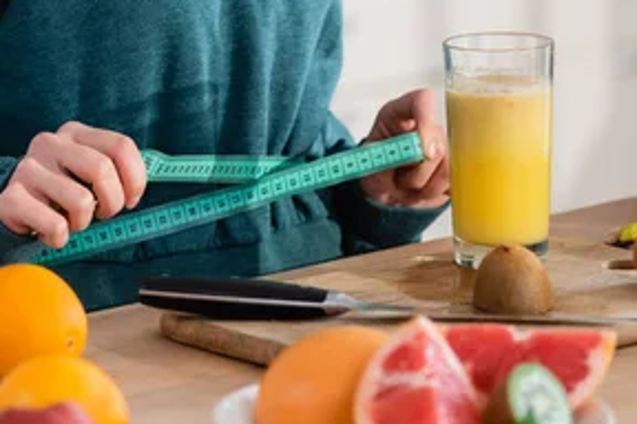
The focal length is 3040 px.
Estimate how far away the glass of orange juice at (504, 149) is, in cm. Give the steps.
Edges: (476, 33), (476, 266)
Actual span ≈ 14.1 cm
Span in pixels = 266 − 33 = 233 px
Distance = focal length × actual span ÷ span in pixels = 3040 × 14.1 ÷ 233 = 184.0 cm
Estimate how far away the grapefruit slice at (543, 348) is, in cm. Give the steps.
Edges: (443, 335), (615, 342)
Actual span ≈ 8.5 cm
Span in pixels = √((615 − 443)² + (342 − 335)²) = 172 px
Distance = focal length × actual span ÷ span in pixels = 3040 × 8.5 ÷ 172 = 150.2 cm
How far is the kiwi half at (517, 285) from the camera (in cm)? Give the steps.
Edges: (472, 291), (552, 291)
Actual span ≈ 4.5 cm
Span in pixels = 552 − 472 = 80 px
Distance = focal length × actual span ÷ span in pixels = 3040 × 4.5 ÷ 80 = 171.0 cm
